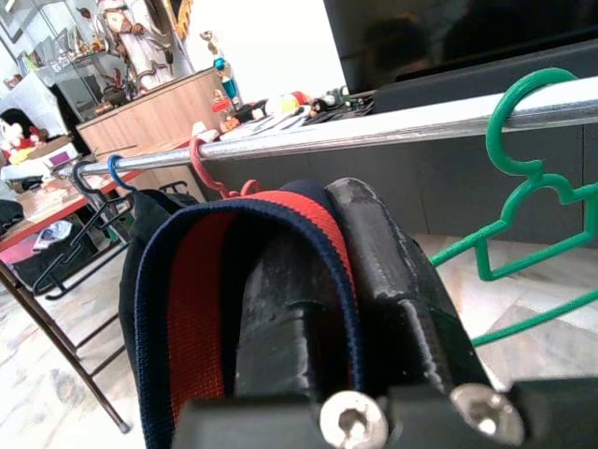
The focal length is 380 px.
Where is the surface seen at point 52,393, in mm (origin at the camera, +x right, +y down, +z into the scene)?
(-986, 675, 1501)

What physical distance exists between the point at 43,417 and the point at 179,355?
67.82 inches

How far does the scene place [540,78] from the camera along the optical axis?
17.7cm

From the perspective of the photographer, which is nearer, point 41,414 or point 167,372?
point 167,372

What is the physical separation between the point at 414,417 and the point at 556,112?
0.178 metres

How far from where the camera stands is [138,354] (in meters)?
0.083

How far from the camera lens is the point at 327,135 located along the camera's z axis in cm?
26.8

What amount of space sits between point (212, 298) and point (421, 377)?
4.8 cm

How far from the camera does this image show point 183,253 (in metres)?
0.081

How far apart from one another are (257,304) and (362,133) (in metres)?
0.198

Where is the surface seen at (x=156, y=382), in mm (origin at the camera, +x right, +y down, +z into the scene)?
(-32, 35, 84)

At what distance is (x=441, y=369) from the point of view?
0.207 feet

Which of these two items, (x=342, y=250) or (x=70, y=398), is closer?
(x=342, y=250)

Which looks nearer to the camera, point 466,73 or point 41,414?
point 466,73

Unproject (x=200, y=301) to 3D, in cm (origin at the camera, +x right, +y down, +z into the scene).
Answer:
(-2.3, 1.8, 8.6)

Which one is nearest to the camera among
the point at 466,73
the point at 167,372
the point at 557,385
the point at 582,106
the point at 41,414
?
the point at 557,385

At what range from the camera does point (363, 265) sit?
6.6 centimetres

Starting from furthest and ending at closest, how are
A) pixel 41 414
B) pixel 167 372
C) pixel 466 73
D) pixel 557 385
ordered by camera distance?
1. pixel 41 414
2. pixel 466 73
3. pixel 167 372
4. pixel 557 385

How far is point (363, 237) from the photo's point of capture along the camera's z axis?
2.71 inches

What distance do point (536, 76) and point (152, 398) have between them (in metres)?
0.203

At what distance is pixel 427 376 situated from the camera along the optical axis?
0.063m

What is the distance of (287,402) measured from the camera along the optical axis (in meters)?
0.055
